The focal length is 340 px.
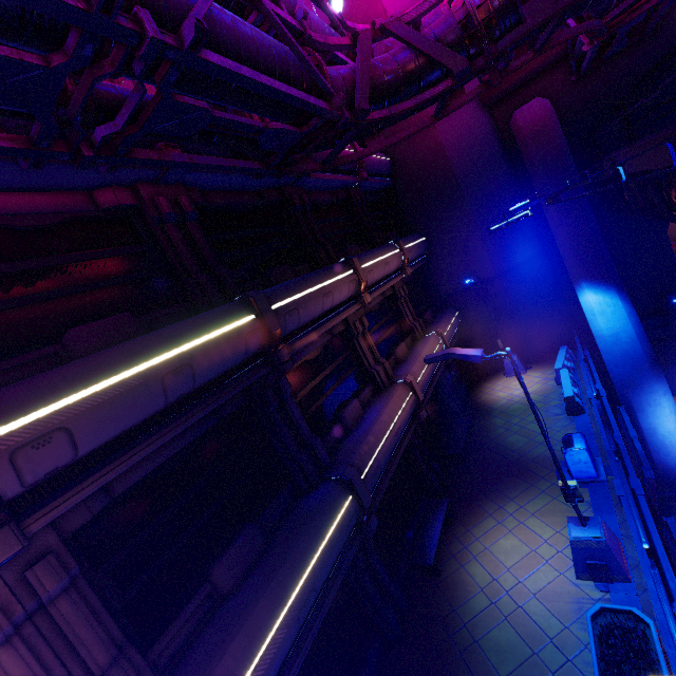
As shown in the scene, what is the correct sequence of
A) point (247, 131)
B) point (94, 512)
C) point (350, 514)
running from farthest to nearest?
1. point (350, 514)
2. point (247, 131)
3. point (94, 512)

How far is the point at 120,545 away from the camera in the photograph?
5.29 meters

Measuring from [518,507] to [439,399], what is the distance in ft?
21.3

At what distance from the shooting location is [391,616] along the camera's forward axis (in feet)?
28.2

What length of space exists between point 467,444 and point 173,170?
14559 mm

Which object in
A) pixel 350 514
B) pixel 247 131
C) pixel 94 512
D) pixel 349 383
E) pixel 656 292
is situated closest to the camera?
pixel 94 512

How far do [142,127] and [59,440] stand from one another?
4619 millimetres

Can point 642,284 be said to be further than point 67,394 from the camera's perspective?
Yes

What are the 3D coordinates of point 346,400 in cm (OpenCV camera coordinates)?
(29, 201, 1083)

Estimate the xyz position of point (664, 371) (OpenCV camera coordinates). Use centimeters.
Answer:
(1699, 173, 1756)

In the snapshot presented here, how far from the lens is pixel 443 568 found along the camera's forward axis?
990 cm

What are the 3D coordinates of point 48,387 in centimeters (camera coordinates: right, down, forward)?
(-363, 62, 423)

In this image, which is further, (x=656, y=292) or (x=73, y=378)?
(x=656, y=292)

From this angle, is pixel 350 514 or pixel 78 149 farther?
pixel 350 514

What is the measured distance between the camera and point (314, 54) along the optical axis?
25.2 feet

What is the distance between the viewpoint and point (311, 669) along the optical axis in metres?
7.12

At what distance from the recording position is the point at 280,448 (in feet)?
25.8

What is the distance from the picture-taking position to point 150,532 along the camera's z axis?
558 centimetres

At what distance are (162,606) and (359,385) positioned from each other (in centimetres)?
779

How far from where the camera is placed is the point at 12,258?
5336 mm

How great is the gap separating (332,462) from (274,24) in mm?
9418

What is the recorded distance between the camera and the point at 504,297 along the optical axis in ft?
61.4

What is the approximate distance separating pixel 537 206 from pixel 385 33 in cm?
1297
